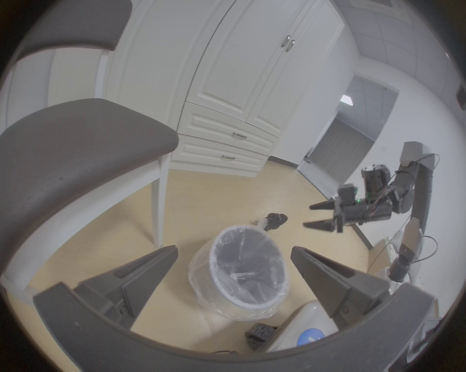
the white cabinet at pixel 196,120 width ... 172 mm
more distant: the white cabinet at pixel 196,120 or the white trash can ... The white cabinet
